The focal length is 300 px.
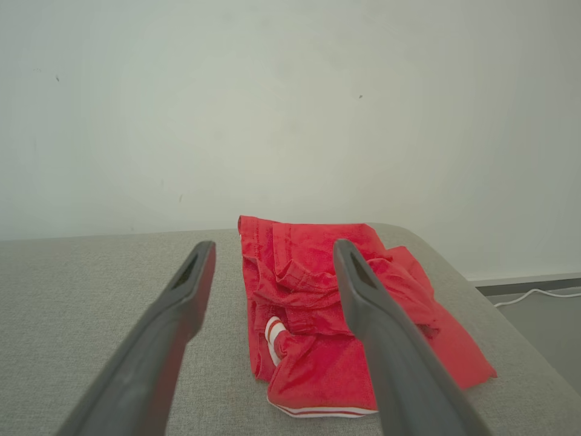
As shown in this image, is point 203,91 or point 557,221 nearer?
point 203,91

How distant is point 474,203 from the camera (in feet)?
2.391

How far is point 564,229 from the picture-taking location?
2.663 ft

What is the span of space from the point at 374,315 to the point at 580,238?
1118 mm

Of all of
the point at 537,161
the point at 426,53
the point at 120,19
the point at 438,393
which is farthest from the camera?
the point at 537,161

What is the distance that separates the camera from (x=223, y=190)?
2.050 ft

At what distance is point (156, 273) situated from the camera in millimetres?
362

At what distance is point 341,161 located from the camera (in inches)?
24.89

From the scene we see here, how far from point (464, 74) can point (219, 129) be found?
1.641 feet

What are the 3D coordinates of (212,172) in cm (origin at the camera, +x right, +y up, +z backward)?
(-16.1, 9.3, -60.5)

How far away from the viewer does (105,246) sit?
0.425m

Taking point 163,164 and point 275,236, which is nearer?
point 275,236

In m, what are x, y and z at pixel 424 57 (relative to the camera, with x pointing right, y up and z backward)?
(0.257, 0.308, -0.566)

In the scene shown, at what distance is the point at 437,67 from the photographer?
1.897 ft

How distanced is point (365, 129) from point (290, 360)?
1.675 feet

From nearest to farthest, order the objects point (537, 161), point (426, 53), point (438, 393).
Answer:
point (438, 393) < point (426, 53) < point (537, 161)

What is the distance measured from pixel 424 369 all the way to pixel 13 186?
772mm

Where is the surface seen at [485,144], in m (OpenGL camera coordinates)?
(0.437, 0.164, -0.665)

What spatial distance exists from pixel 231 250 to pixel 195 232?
0.087 m

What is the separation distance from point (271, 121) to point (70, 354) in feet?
1.557

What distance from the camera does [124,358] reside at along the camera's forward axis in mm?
64

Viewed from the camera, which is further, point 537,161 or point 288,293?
point 537,161

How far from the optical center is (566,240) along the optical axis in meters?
0.832
